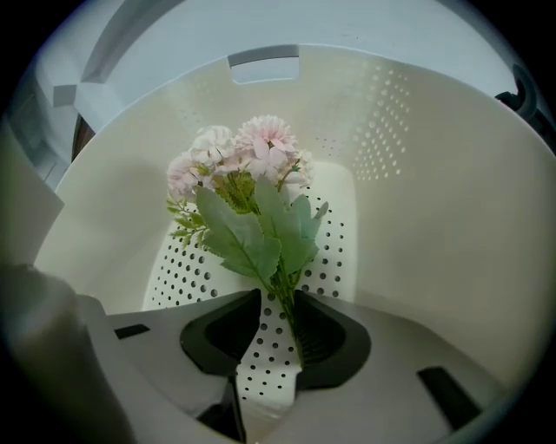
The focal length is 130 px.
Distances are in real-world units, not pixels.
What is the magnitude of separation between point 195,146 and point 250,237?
100 mm

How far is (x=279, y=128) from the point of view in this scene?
0.112 metres

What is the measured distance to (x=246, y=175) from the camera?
110 mm

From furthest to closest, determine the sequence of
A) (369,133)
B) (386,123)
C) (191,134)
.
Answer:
(191,134) > (369,133) > (386,123)

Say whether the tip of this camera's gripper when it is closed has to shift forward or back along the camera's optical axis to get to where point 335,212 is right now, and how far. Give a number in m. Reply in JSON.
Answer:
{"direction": "forward", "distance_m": 0.035}

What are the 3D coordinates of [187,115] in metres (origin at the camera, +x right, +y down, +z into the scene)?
(-0.122, -0.145, 0.124)

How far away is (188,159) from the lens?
10.2cm

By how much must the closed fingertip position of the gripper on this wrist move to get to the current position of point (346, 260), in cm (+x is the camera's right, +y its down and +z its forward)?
(7.4, -1.7, 1.4)

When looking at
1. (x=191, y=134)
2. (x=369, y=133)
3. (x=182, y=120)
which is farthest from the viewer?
(x=191, y=134)

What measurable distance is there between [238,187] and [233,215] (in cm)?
3.4

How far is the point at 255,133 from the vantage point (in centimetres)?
10.8

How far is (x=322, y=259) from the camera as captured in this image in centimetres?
12.3

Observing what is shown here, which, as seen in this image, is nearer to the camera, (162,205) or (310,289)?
(310,289)

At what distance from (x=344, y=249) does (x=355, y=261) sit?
0.054ft

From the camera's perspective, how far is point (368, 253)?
0.103 m

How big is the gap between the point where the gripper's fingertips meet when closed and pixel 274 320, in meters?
0.042

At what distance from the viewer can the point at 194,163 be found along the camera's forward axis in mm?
103

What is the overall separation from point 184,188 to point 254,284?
11.8 cm

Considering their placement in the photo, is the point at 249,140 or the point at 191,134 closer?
the point at 249,140

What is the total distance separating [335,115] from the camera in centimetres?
11.1

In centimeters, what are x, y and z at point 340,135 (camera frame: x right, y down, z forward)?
(7.1, -10.3, 12.8)

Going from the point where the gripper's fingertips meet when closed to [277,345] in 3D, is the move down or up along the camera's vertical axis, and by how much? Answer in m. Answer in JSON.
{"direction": "down", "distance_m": 0.055}

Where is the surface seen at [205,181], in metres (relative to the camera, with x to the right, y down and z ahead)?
(-0.066, -0.038, 0.107)

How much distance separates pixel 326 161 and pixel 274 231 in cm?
13.5

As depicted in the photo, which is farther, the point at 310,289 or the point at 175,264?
the point at 175,264

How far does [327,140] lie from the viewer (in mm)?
139

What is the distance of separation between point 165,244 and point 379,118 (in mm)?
284
